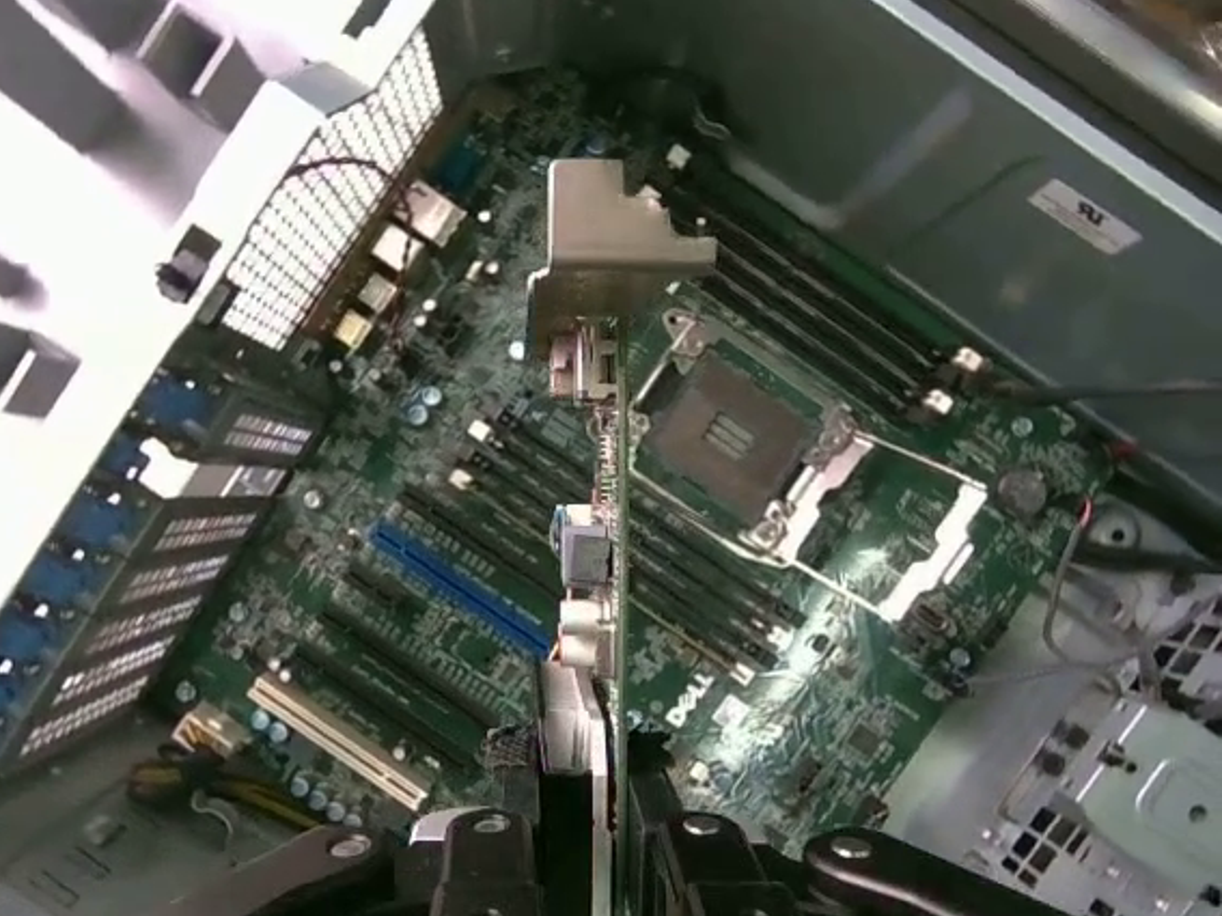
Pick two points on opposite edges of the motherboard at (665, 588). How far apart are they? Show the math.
Actual size: about 30.4 cm
Endpoints: (305, 345), (911, 753)
Size in the image = sqrt((911 - 305)^2 + (753 - 345)^2) = 731 px
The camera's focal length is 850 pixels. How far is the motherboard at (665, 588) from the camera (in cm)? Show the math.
Depth = focal length * actual size / size in the image = 850 * 30.4 / 731 = 35.3 cm
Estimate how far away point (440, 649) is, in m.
0.36
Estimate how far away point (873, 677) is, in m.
0.36
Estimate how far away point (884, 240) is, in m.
0.33
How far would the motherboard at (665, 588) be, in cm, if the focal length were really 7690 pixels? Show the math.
Depth = focal length * actual size / size in the image = 7690 * 30.4 / 731 = 319.8 cm
